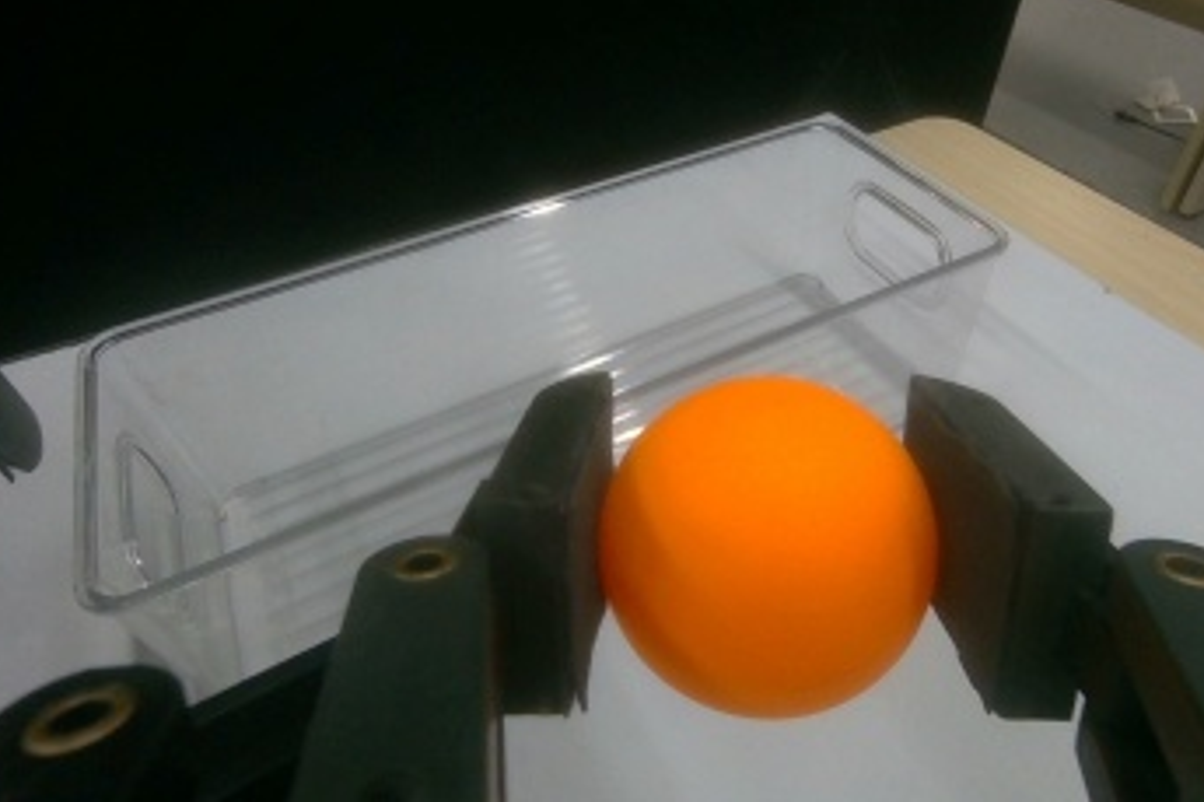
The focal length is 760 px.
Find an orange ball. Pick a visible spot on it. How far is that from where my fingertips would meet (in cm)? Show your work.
Where the fingertips would meet: at (748, 425), depth ≈ 11.2 cm
Orange ball: at (764, 544), depth ≈ 7.4 cm
Forward = object depth − fingertip depth = 7.4 − 11.2 = -3.8 cm
Right of the fingertips ≈ -0.1 cm
Down from the fingertips ≈ 0.9 cm
Total distance = √(forward² + right² + down²) = √((-3.8)² + (-0.1)² + 0.9²) = 3.9 cm
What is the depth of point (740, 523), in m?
0.075
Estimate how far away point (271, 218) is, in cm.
98.5
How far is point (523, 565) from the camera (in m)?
0.069
